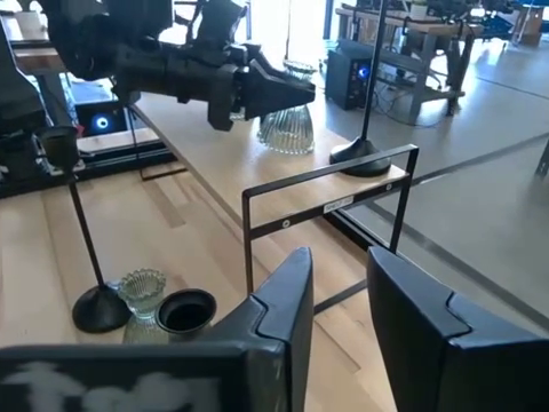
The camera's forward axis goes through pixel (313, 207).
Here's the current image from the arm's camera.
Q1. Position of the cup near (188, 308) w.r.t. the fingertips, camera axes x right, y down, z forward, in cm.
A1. (-8.1, 4.1, 10.4)

